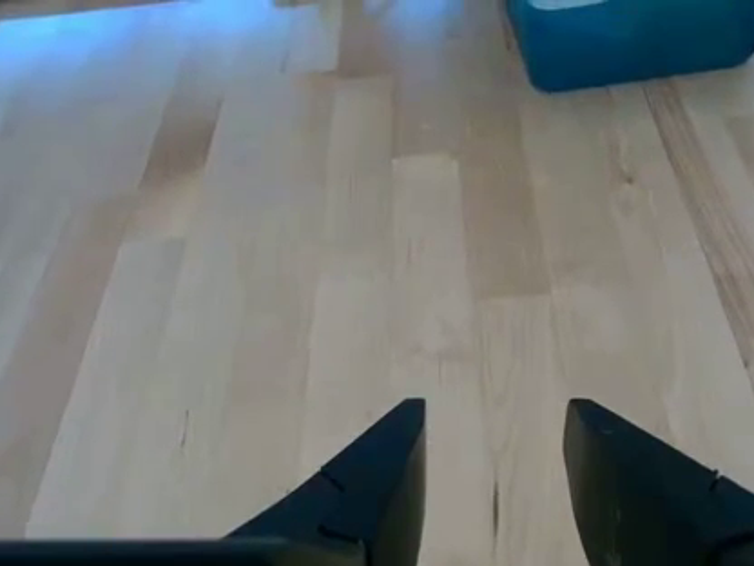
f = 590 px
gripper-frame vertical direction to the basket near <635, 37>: up
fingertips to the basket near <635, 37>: 40.0 centimeters
